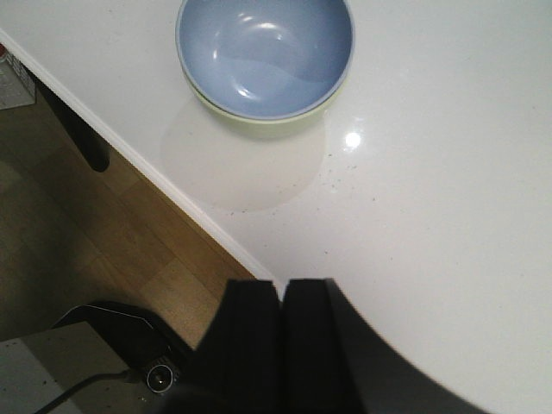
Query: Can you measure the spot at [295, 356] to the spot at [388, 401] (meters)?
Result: approx. 0.02 meters
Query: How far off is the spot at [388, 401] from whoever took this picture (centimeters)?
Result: approx. 7 centimeters
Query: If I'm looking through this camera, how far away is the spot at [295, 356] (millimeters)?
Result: approx. 85 millimeters
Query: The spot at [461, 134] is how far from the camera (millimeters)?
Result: approx. 376 millimeters
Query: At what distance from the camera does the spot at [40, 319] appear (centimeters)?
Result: approx. 115 centimeters
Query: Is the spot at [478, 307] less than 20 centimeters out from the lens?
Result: no
